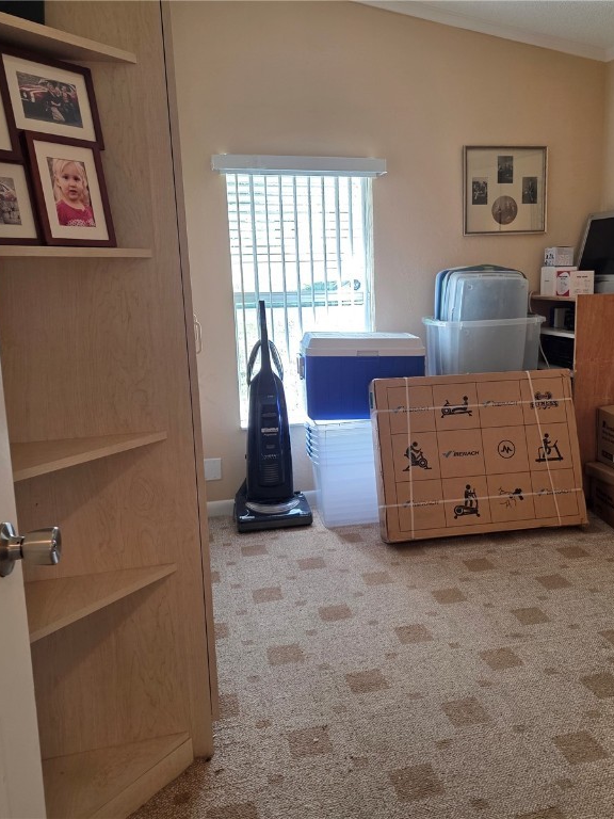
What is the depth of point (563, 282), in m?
3.711
